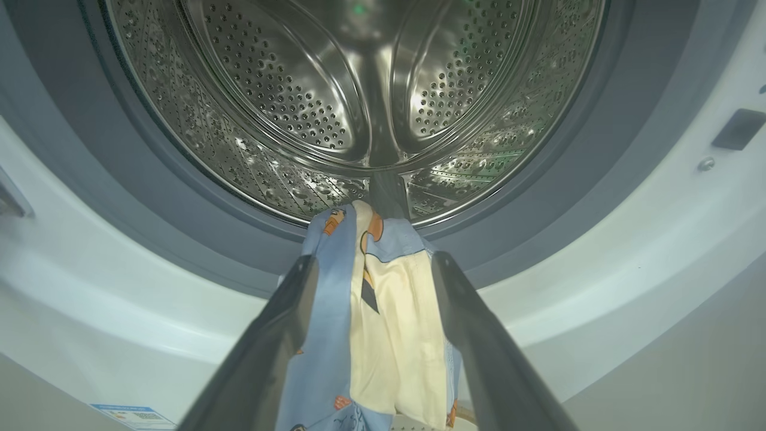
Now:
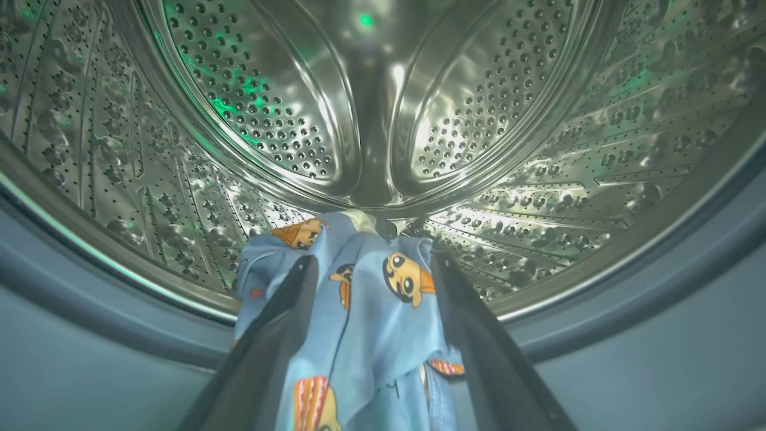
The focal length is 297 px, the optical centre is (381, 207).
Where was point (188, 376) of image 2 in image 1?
[278, 239]
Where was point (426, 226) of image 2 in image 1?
[428, 175]
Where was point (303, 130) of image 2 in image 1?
[320, 110]
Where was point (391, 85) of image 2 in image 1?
[382, 63]
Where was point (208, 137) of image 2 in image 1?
[250, 125]
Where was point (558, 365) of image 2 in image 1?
[489, 220]
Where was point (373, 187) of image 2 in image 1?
[382, 151]
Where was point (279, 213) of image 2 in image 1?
[311, 178]
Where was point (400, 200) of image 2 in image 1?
[405, 158]
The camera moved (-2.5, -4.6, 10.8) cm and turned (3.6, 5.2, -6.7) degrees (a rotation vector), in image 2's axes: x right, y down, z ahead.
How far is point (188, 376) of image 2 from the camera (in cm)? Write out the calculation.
Match in image 1: (278, 239)
Lens distortion: small
With the camera's turn undone = (278, 239) rotated by (-3.6, -5.2, 6.7) degrees = (242, 245)
Disparity in y = 245 − 376 = -131 px
Pixels from centre = 245 − 207 = 38 px
Depth = (focal length × move down − pixels from centre × move ahead) ÷ disparity = (297 × (-4.6) − 38 × 10.8) ÷ (-131) = (-1366.2 − 410.4) ÷ (-131) = -1776.6 ÷ (-131) = 13.6 cm
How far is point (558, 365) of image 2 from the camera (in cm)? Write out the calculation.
Match in image 1: (489, 220)
Lens distortion: small
With the camera's turn undone = (489, 220) rotated by (-3.6, -5.2, 6.7) degrees = (457, 249)
Disparity in y = 249 − 365 = -116 px
Pixels from centre = 249 − 207 = 42 px
Depth = (focal length × move down − pixels from centre × move ahead) ÷ disparity = (297 × (-4.6) − 42 × 10.8) ÷ (-116) = (-1366.2 − 453.6) ÷ (-116) = -1819.8 ÷ (-116) = 15.7 cm
